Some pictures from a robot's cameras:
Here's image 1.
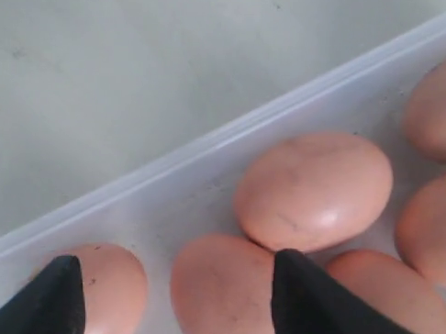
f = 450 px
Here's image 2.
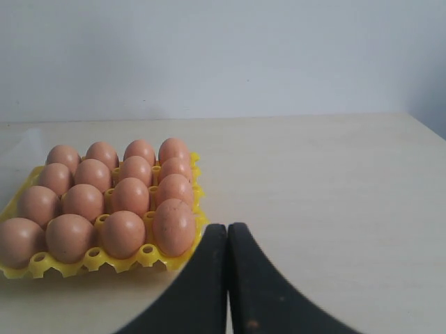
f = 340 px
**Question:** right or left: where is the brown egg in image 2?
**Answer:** left

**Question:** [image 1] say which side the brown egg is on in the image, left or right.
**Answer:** right

